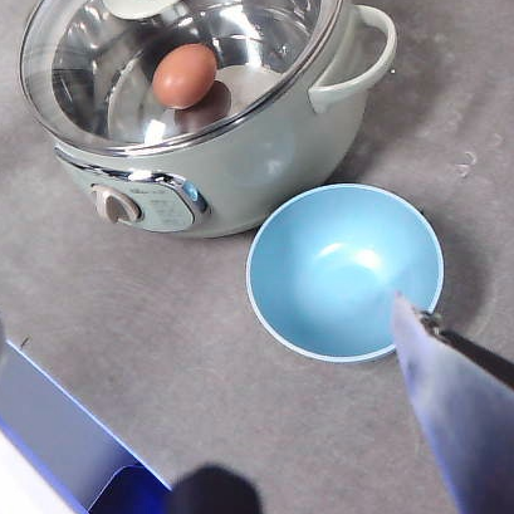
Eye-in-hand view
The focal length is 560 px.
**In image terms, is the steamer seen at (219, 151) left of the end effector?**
No.

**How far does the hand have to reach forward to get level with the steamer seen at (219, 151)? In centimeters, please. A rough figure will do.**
22 cm.

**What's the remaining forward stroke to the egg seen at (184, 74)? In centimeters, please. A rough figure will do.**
33 cm.

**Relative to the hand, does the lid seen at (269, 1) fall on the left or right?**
Right.

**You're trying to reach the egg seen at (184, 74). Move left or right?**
Left.

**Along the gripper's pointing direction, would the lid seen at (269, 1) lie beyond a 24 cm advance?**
Yes.

